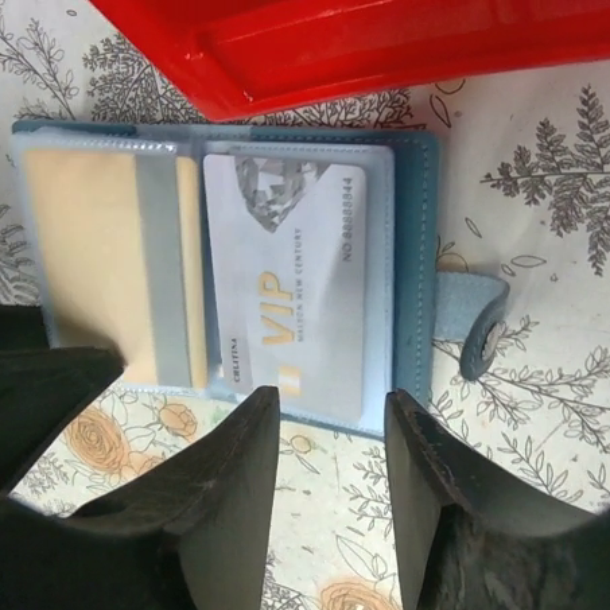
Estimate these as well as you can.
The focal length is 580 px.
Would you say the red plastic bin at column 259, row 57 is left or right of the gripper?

Left, that's it.

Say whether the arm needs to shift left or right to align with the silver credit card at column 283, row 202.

Left, no doubt.

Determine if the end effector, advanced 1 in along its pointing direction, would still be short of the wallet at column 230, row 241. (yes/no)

yes

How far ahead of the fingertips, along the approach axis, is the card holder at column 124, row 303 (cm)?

Close to 5.7 cm.

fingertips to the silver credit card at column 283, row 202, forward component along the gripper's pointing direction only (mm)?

That'd be 58 mm.

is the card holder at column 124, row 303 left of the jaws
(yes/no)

yes

